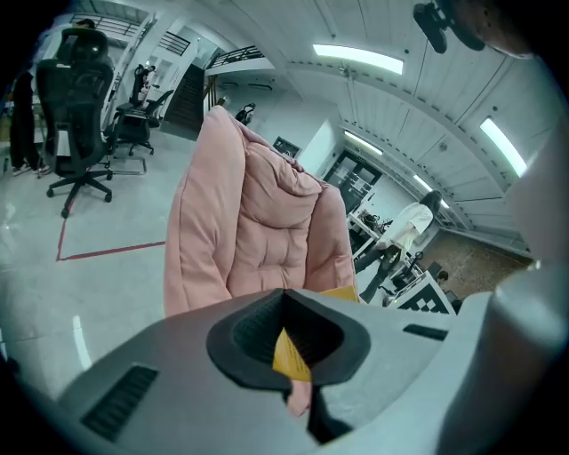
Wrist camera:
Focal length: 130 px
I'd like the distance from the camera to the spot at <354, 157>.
~13.5 feet
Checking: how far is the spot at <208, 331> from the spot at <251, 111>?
~15.3 feet
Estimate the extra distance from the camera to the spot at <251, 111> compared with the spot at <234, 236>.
~9.5 feet
